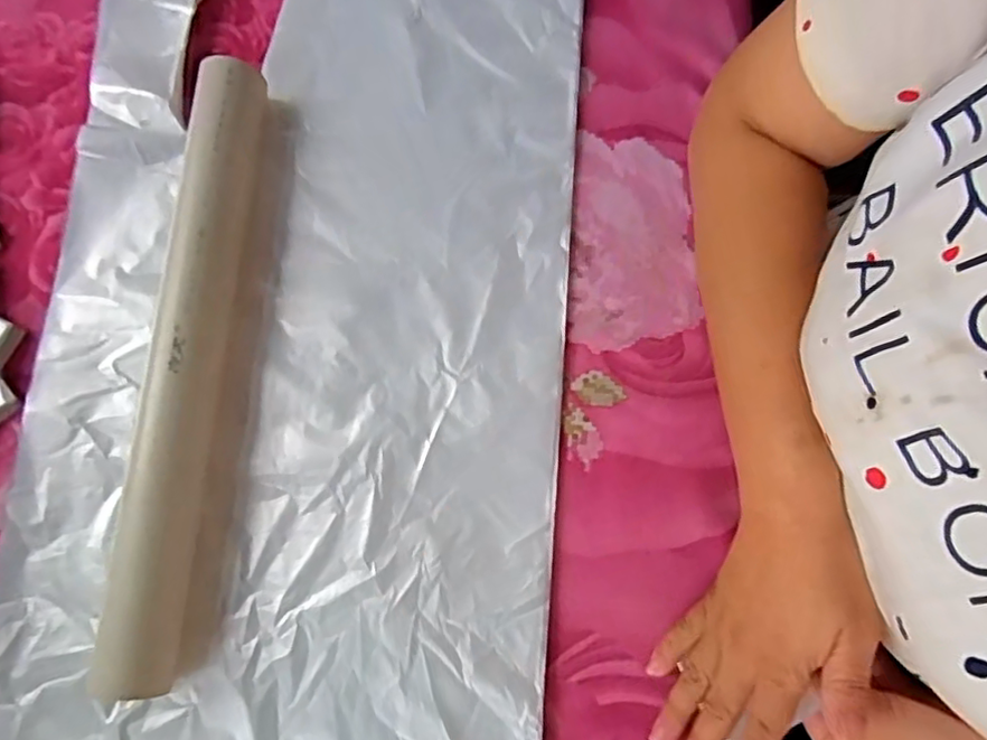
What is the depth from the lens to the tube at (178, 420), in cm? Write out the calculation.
Edge pixels: (240, 61), (129, 702)
Physical size across the line of sight ≈ 36.6 cm
Size in the image = √((240 − 129)² + (702 − 61)²) = 651 px
Focal length ≈ 670 px
Depth = focal length × physical size / size in the image = 670 × 36.6 / 651 = 37.7 cm
